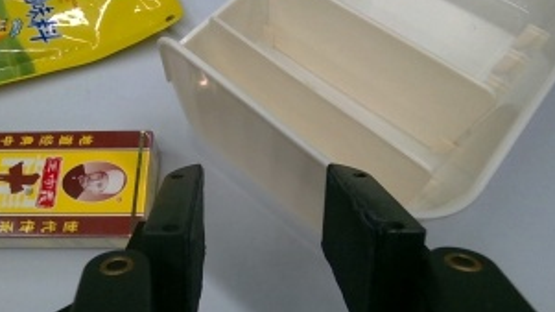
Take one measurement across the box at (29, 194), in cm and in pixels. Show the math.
Physical size ≈ 6.0 cm
Edges: (29, 133), (29, 244)
Apparent size = 244 − 133 = 111 px
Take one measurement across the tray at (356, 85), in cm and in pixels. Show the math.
Physical size ≈ 14.6 cm
Edges: (174, 85), (550, 85)
Apparent size = 550 − 174 = 376 px
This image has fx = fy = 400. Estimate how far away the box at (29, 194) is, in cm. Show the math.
Distance = focal length × physical size ÷ apparent size = 400 × 6.0 ÷ 111 = 21.6 cm
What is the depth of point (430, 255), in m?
0.069
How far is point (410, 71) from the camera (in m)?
0.196
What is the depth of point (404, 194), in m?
0.181
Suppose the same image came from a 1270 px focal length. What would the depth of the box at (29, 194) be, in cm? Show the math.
Distance = focal length × physical size ÷ apparent size = 1270 × 6.0 ÷ 111 = 68.6 cm
